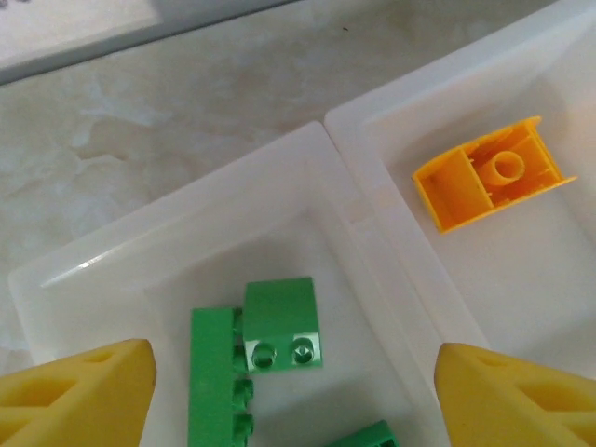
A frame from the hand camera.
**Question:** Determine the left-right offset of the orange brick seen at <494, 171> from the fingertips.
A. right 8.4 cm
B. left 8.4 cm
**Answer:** A

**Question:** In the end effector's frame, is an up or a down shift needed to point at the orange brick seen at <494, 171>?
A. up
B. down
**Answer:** A

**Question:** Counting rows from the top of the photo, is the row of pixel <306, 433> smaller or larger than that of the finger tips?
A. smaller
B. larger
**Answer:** B

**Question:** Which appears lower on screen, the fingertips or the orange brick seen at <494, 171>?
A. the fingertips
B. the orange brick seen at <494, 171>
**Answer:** A

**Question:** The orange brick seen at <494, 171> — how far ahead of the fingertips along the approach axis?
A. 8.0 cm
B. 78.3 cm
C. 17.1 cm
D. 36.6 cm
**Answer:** A

